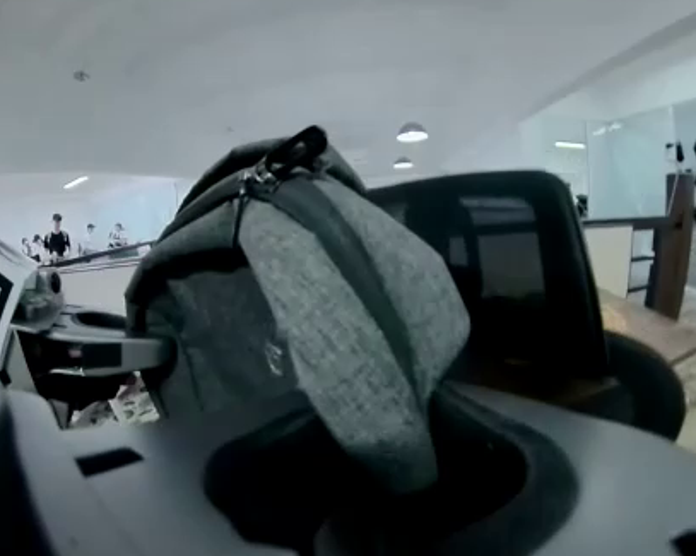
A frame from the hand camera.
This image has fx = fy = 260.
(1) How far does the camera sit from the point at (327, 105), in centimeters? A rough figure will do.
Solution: Somewhere near 452 cm.
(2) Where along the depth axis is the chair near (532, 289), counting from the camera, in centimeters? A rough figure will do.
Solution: Around 16 cm.
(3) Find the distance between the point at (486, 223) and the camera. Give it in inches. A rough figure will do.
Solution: The camera is 8 in from the point at (486, 223).
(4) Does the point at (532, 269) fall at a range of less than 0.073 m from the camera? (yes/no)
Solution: No.
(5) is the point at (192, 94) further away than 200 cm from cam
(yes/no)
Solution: Yes.
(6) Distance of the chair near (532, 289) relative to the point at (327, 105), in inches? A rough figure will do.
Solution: Approximately 219 in.
